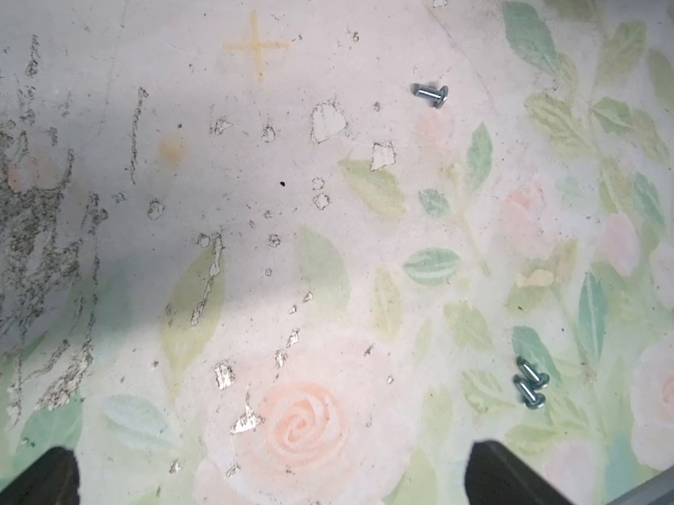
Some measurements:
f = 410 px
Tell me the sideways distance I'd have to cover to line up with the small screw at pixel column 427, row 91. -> right 8.2 centimeters
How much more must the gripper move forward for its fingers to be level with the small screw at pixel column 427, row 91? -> 16.3 centimeters
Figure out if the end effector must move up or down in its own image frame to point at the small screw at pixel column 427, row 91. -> up
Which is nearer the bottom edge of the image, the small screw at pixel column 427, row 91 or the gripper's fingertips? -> the gripper's fingertips
